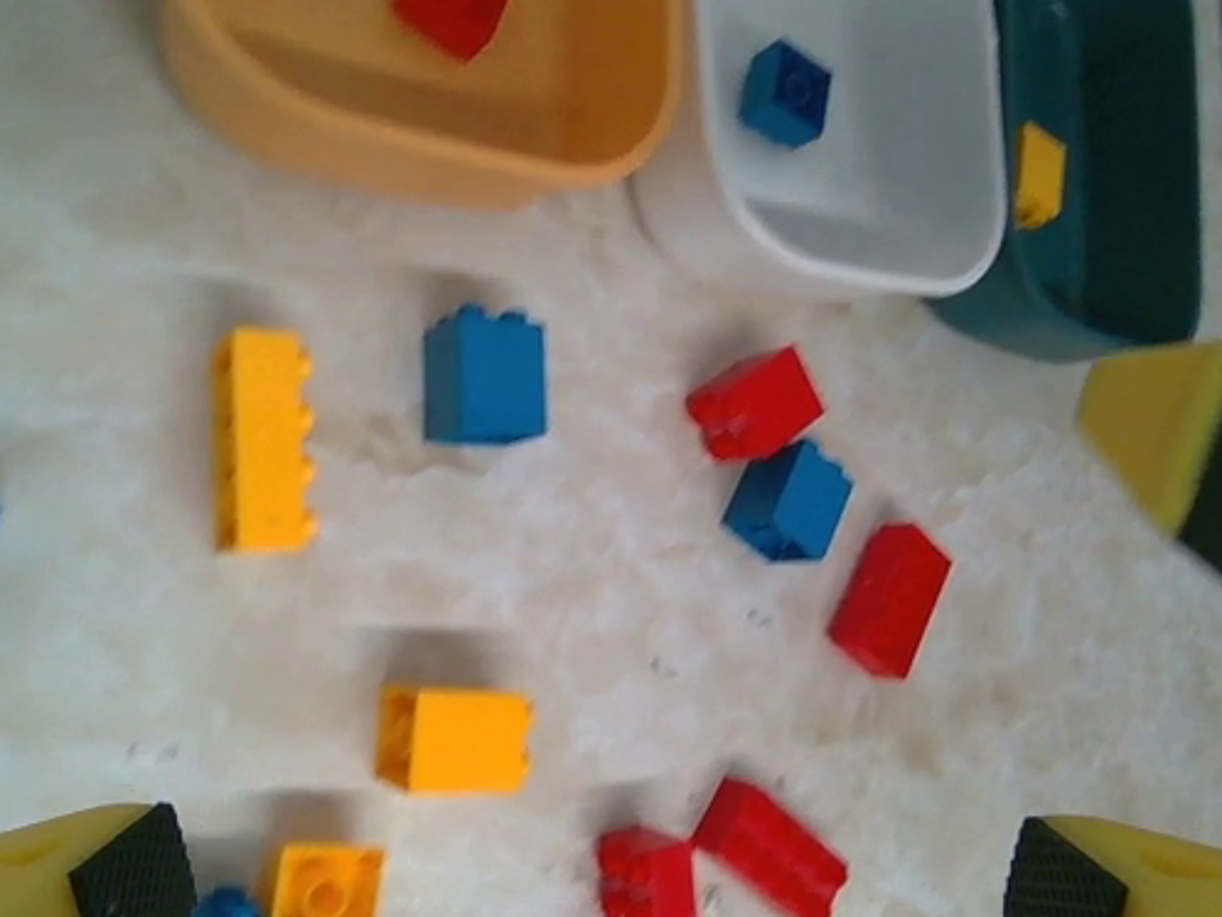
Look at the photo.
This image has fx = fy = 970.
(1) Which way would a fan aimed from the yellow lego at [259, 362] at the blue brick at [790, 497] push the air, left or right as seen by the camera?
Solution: right
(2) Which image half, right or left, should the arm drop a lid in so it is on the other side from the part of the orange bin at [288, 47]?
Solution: right
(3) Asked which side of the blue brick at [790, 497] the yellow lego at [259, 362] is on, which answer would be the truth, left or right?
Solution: left
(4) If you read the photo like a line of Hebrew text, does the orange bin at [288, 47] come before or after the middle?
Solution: after
